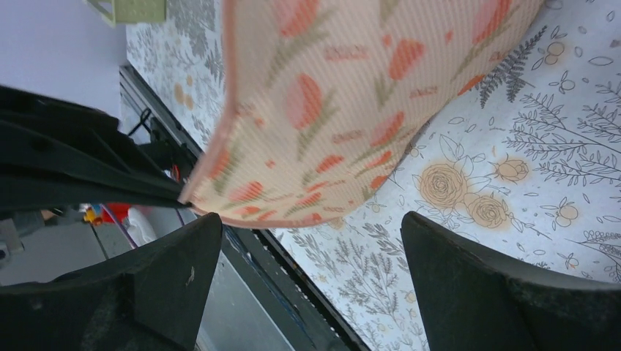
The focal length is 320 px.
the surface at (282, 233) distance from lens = 46.2 centimetres
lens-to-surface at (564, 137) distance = 20.7 centimetres
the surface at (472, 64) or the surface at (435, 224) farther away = the surface at (472, 64)
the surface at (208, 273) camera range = 13.0 centimetres
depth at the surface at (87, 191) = 17.3 centimetres
